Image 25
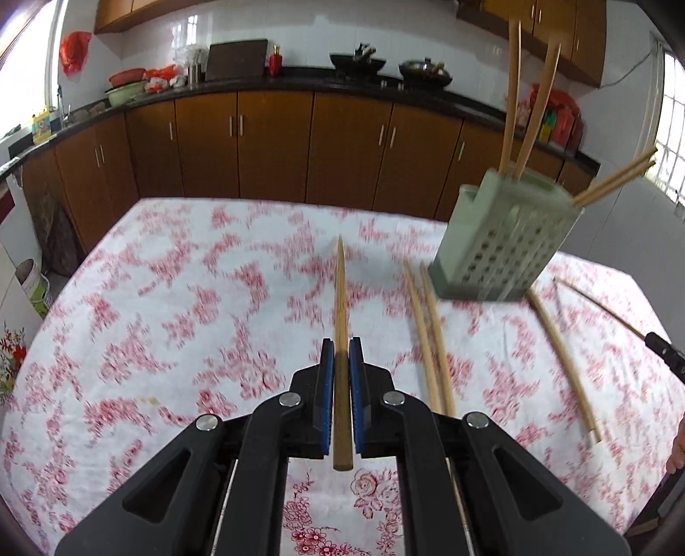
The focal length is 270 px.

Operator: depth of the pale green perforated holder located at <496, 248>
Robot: 223 millimeters.
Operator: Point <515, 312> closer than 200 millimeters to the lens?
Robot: Nope.
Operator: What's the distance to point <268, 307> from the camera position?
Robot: 232 millimeters.
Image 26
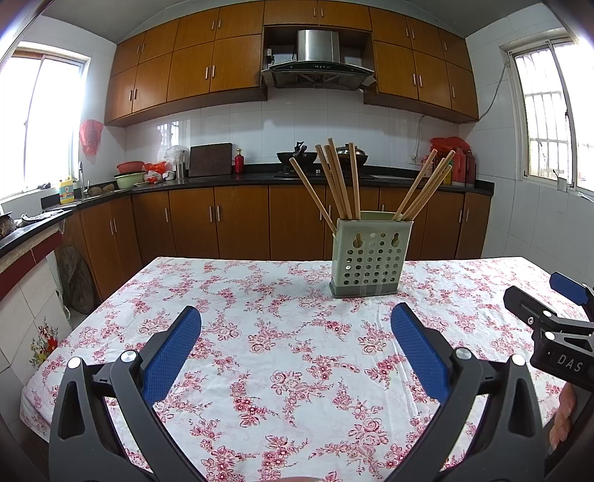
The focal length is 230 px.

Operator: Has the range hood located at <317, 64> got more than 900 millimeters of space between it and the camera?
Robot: Yep.
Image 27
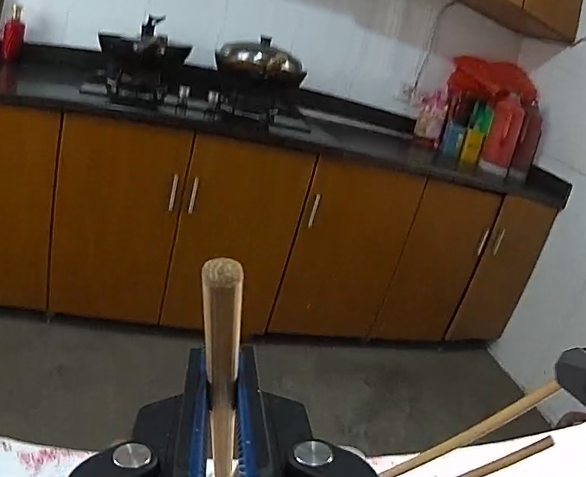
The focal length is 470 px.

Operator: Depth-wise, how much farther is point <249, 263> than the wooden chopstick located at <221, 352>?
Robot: 1408 millimeters.
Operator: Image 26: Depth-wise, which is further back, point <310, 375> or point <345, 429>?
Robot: Point <310, 375>.
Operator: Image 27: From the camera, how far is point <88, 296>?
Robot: 1411 millimeters.
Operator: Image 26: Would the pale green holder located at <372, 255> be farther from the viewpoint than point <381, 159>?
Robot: Nope.
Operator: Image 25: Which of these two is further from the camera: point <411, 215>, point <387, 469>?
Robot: Point <411, 215>.
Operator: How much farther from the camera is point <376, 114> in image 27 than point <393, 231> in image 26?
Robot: 1660 millimeters.
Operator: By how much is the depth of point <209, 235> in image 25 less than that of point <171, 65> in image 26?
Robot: 1011 millimeters.
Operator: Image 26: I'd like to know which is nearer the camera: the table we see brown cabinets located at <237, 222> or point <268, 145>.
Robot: The table we see brown cabinets located at <237, 222>.
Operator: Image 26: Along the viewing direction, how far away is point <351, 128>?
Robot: 1865 millimeters.
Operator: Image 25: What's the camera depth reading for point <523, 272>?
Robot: 250 millimeters.
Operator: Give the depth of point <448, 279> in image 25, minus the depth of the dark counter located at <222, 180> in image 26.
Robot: -1283 millimeters.
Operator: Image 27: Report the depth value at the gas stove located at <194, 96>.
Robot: 1422 millimeters.
